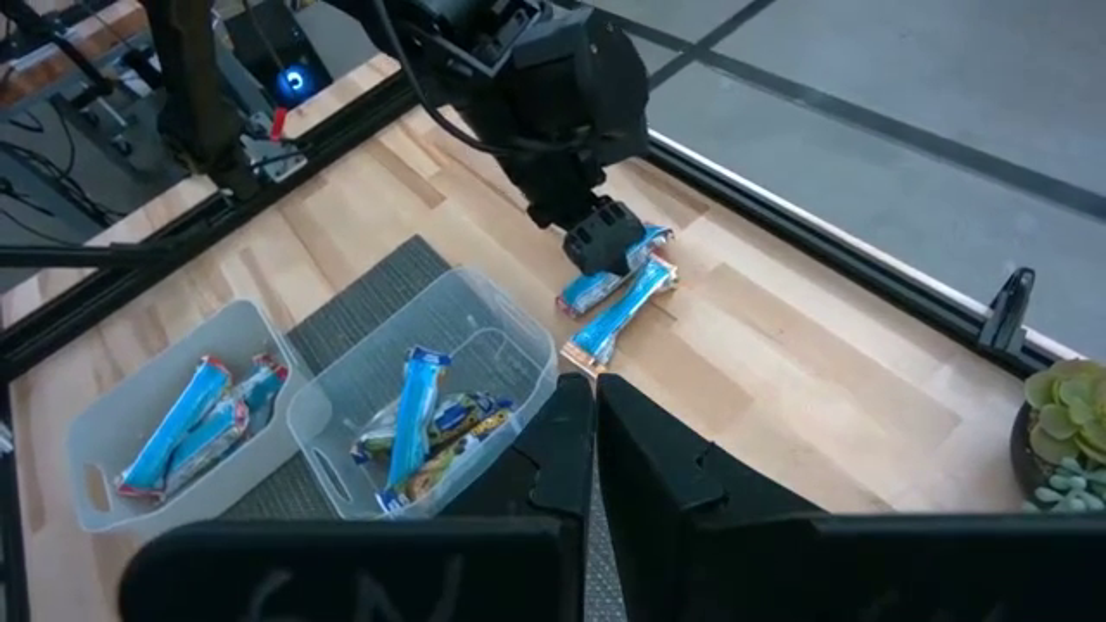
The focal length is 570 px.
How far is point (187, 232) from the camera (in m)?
0.72
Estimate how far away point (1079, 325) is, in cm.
123.5
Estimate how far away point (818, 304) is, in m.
0.48
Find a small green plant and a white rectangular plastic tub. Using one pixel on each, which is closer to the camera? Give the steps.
Small green plant: at (1065, 389), depth ≈ 32.8 cm
White rectangular plastic tub: at (235, 336), depth ≈ 55.2 cm
Compare the depths: 32.8 < 55.2
Closer to the camera: small green plant
